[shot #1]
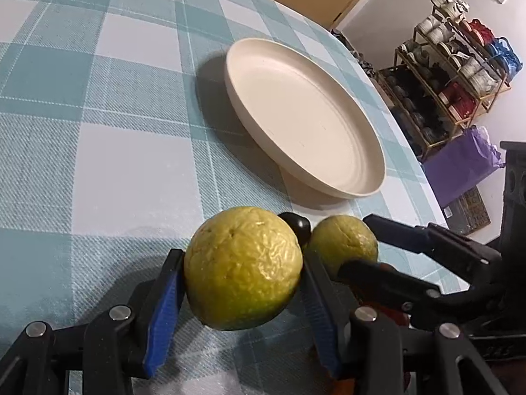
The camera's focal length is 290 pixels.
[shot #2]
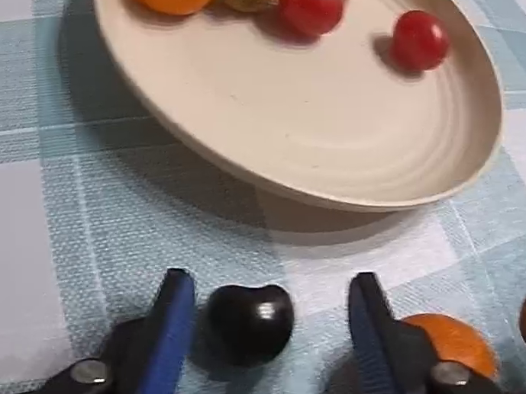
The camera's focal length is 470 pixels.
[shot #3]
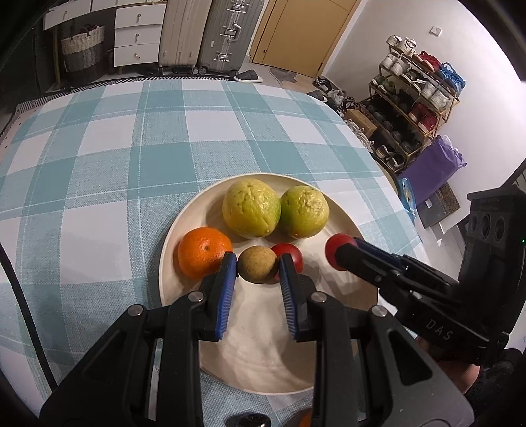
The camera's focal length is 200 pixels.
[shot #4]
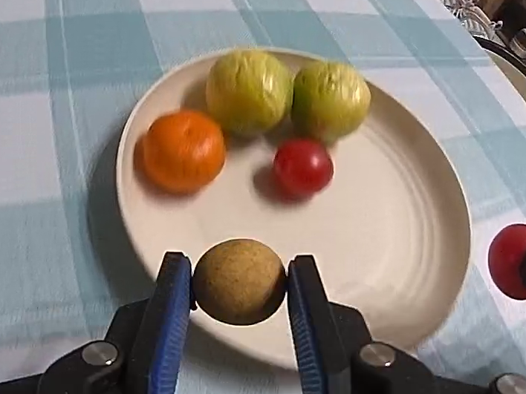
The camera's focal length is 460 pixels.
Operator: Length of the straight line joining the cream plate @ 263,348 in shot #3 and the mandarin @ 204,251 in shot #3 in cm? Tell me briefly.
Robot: Around 9.1 centimetres, point to point.
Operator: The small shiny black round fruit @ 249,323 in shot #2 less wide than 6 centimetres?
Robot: yes
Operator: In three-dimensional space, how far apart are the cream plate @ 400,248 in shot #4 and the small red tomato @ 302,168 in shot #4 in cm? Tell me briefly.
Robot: roughly 7.6 centimetres
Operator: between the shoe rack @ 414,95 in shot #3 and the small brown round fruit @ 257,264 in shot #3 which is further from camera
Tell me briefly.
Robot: the shoe rack
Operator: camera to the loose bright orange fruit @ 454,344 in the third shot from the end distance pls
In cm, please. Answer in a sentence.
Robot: The camera is 12.3 centimetres from the loose bright orange fruit @ 454,344 in the third shot from the end.
